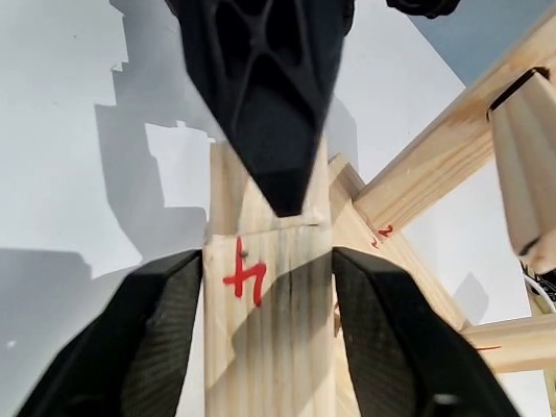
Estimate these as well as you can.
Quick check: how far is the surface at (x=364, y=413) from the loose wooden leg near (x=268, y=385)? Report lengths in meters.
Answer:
around 0.027 m
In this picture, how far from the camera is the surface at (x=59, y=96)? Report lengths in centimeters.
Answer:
around 15.4 cm
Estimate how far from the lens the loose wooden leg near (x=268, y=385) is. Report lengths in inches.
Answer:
around 3.4 in
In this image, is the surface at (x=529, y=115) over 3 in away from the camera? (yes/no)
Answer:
yes
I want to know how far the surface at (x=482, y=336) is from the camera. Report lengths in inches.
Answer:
around 9.3 in
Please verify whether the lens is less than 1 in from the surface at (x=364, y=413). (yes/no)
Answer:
no
